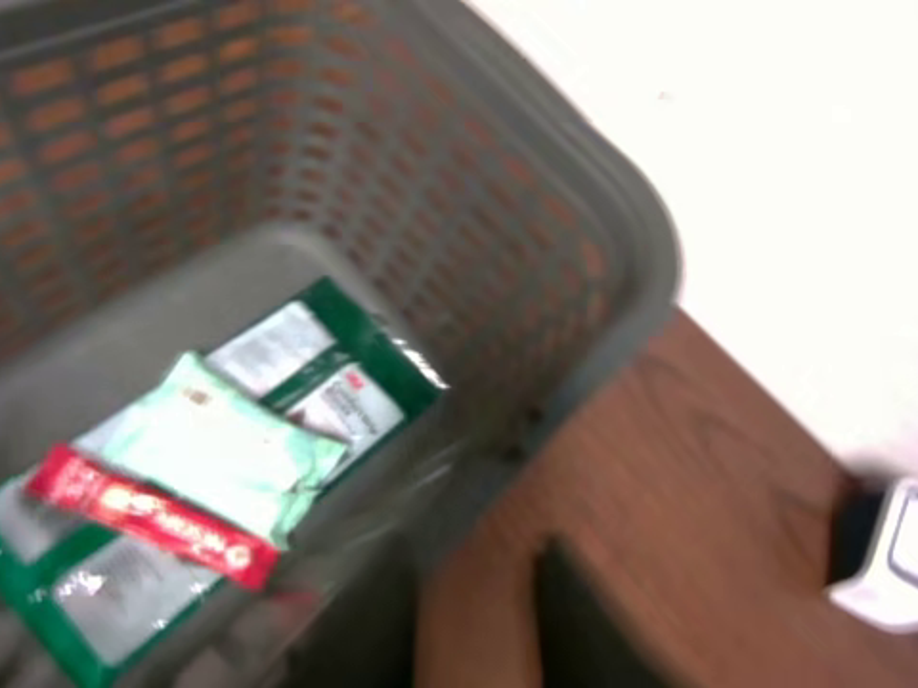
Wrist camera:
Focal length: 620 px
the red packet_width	1.2 inches
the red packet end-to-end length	6.3 inches
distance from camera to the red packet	15.4 inches
